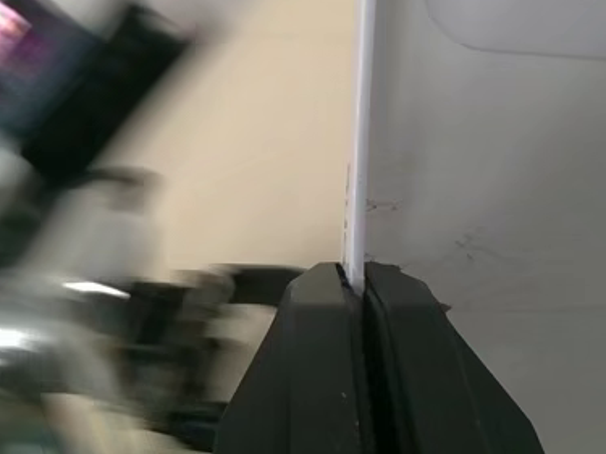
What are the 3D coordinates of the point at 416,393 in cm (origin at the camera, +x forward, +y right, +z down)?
(6.6, 1.2, 1.7)

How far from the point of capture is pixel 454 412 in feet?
0.21

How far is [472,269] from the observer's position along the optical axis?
0.356 ft

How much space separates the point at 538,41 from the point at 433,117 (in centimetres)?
2.5

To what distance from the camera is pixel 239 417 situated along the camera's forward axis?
0.07 meters

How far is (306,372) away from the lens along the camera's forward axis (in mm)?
68

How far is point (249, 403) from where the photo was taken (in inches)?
2.66

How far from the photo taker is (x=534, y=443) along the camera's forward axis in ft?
0.22

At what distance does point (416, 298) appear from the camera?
0.08 metres

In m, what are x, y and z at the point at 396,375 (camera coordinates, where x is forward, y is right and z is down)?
(0.069, 0.010, 0.016)

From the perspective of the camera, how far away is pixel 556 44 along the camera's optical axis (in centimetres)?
11.6

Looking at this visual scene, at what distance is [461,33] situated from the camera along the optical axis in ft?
0.37

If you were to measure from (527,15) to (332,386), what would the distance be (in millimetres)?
83

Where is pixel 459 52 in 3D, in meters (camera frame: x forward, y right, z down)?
(0.113, 0.028, -0.031)
